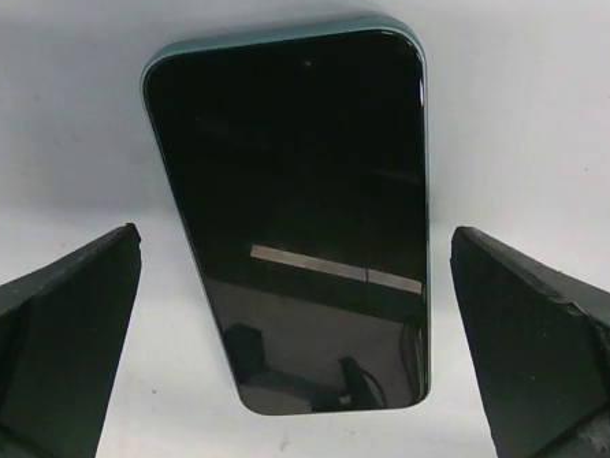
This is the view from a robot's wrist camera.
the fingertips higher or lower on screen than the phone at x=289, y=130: Lower.
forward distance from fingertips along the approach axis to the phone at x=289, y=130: 16 mm.
